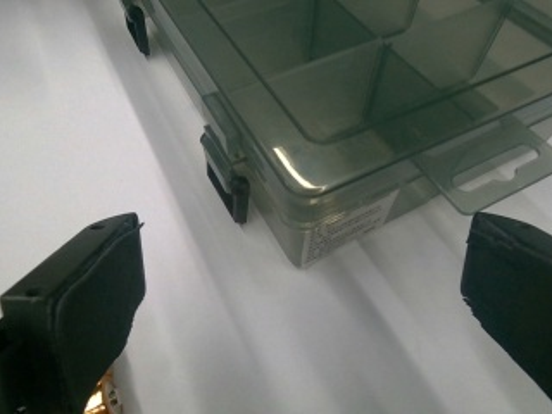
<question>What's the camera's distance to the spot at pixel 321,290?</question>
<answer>~13.0cm.</answer>
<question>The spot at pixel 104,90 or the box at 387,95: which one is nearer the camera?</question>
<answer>The box at 387,95.</answer>
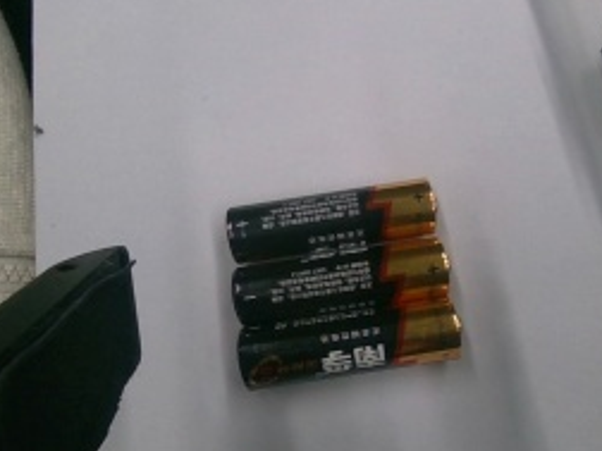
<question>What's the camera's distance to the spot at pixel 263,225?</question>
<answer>~12.0cm.</answer>
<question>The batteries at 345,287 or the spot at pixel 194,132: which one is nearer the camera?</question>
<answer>The batteries at 345,287.</answer>
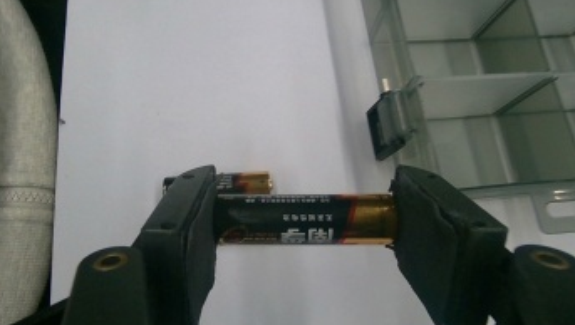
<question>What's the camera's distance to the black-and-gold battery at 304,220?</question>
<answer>~8.5cm.</answer>
